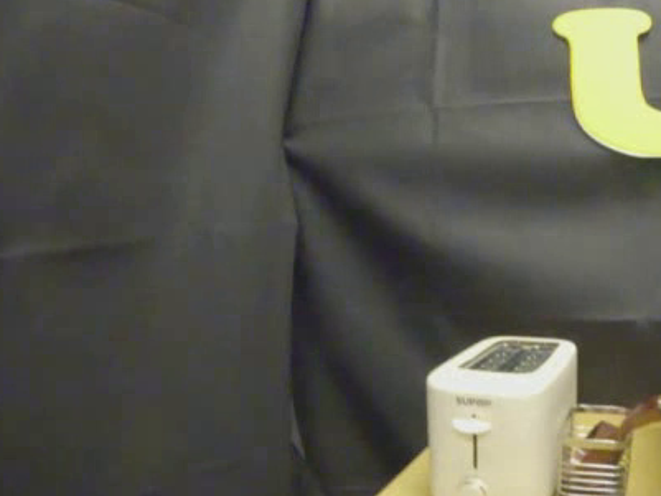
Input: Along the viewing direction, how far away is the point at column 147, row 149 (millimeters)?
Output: 715 millimeters
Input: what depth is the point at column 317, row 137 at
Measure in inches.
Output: 37.5 inches
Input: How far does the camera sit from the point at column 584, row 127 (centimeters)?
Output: 75.1 centimeters
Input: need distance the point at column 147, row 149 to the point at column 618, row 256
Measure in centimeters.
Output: 72.3 centimeters
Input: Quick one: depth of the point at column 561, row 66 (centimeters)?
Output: 78.2 centimeters
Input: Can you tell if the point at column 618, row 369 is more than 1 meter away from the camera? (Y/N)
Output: N
